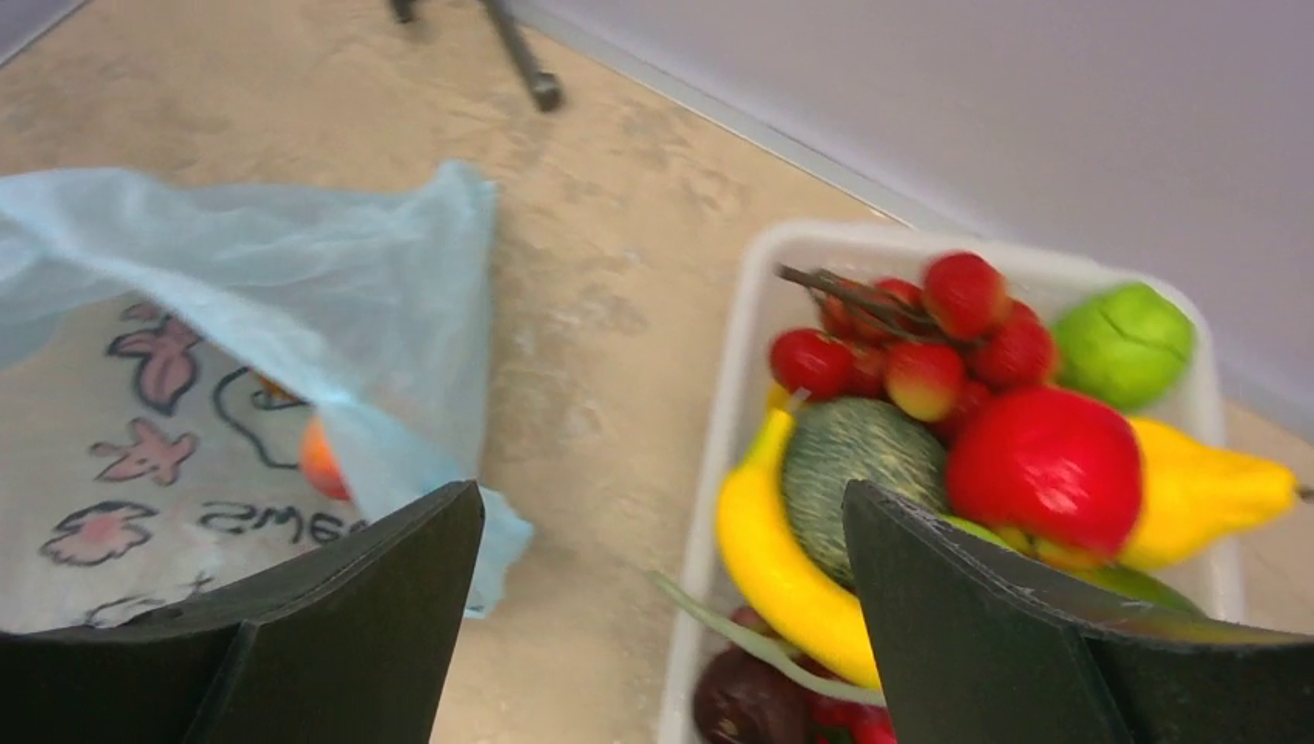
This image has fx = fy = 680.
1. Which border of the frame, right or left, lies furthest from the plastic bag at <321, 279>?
right
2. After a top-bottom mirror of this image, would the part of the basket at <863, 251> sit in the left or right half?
right
